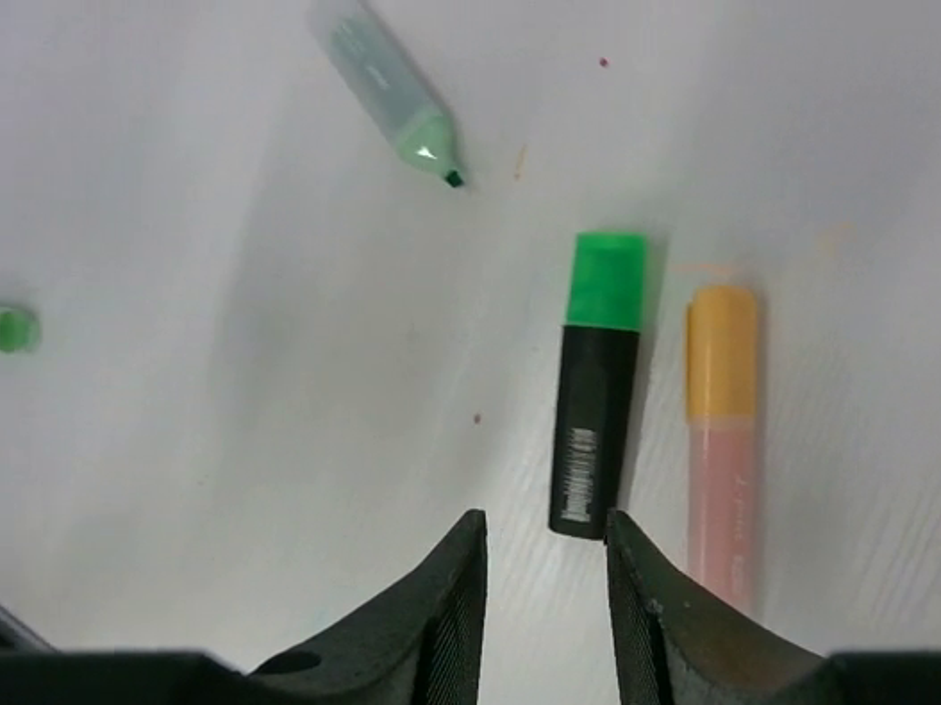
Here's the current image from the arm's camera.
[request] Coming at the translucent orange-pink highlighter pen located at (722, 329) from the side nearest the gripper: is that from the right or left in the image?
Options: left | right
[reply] left
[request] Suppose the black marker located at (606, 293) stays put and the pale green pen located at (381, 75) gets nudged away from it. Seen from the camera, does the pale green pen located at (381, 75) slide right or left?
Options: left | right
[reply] left
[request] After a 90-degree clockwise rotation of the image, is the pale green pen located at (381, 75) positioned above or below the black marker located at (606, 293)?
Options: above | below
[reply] above
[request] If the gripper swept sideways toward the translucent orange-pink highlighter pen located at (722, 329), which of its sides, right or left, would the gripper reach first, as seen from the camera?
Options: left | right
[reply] left
